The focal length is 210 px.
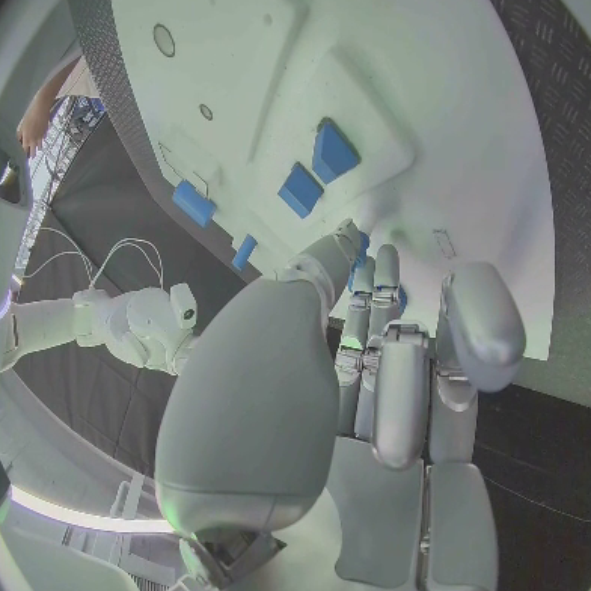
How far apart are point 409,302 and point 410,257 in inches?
2.16

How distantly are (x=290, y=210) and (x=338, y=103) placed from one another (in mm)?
103

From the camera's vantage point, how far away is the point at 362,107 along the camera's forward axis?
69 mm

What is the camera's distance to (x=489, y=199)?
0.062 meters

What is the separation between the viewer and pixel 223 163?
0.176m

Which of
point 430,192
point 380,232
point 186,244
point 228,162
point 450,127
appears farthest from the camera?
point 186,244

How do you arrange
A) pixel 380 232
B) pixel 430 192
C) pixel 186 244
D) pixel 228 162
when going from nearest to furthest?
pixel 430 192
pixel 380 232
pixel 228 162
pixel 186 244

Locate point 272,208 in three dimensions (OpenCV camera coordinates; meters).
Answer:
(-0.023, -0.067, 0.192)

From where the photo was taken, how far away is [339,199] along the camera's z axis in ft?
0.399

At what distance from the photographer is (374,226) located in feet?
0.429

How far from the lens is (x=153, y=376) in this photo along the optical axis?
1.127 m

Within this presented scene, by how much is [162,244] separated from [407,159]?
4.021 ft

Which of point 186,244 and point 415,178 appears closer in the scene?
point 415,178

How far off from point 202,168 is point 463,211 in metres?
0.214

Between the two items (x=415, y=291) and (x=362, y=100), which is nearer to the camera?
(x=362, y=100)

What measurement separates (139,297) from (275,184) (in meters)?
0.271

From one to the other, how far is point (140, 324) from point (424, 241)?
1.148ft

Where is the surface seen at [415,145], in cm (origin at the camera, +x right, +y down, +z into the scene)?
(5.1, -5.5, 7.2)

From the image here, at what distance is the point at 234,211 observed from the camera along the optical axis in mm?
256

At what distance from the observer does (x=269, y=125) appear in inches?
4.46

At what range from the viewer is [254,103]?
9.6cm

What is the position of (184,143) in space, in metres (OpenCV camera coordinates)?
(-0.113, -0.122, 0.172)

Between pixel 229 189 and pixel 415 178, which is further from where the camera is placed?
pixel 229 189
